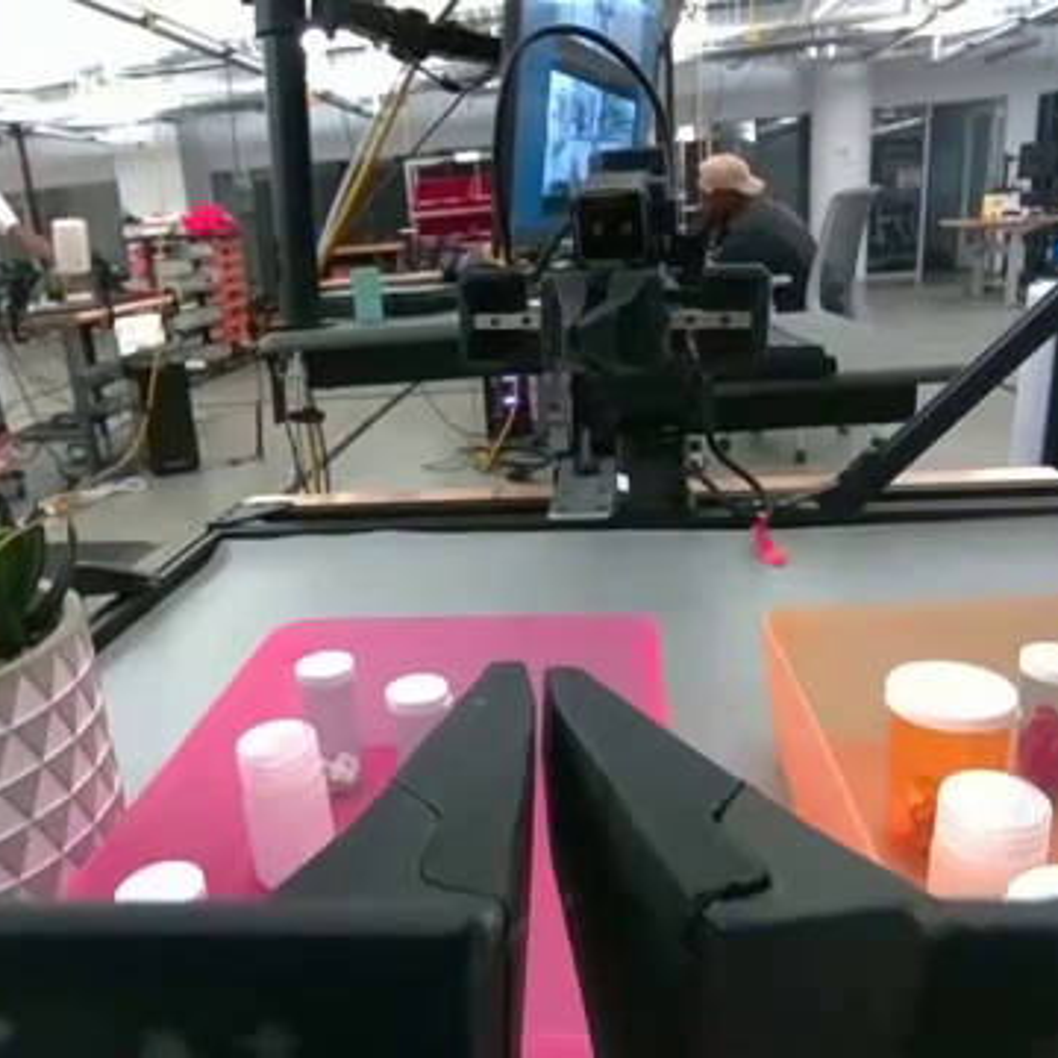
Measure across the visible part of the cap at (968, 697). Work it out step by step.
True size ≈ 4.7 cm
Edge pixels: (886, 697), (1018, 697)
Size in pixels = 1018 - 886 = 132 px
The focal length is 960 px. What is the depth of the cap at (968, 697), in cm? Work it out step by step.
Depth = focal length · true size / size in pixels = 960 · 4.7 / 132 = 34.2 cm
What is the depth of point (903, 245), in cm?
393.3
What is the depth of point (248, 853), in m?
0.371
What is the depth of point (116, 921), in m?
0.035
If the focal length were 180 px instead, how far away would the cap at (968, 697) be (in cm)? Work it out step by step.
Depth = focal length · true size / size in pixels = 180 · 4.7 / 132 = 6.4 cm
